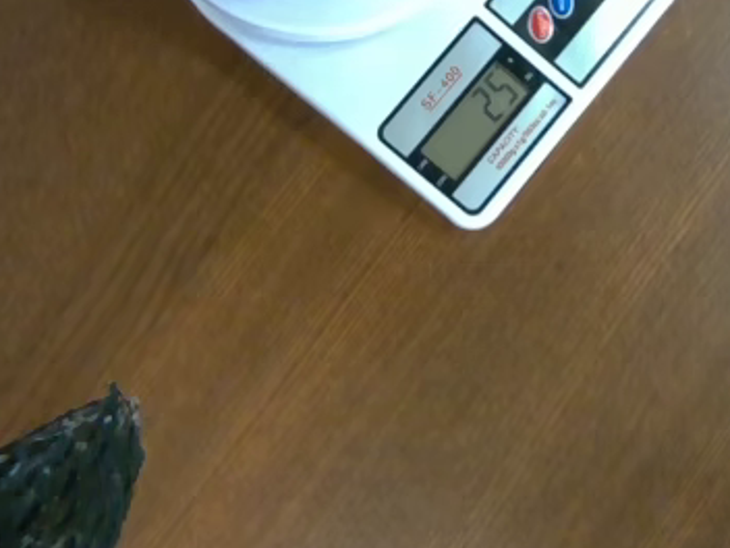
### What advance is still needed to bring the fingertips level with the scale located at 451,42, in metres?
0.221

